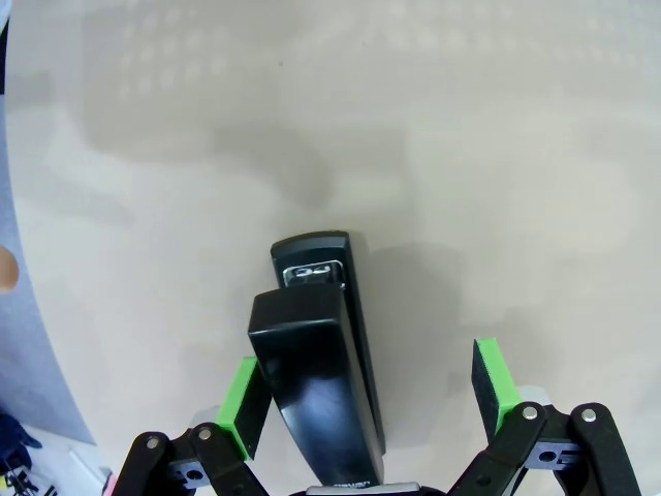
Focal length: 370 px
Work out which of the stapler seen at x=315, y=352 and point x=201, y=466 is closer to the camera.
point x=201, y=466

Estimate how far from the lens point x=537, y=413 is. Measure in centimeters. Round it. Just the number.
9

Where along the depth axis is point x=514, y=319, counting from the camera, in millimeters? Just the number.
161

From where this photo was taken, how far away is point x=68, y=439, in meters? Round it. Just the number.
1.50

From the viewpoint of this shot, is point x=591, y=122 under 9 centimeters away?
no

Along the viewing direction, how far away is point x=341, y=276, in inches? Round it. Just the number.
6

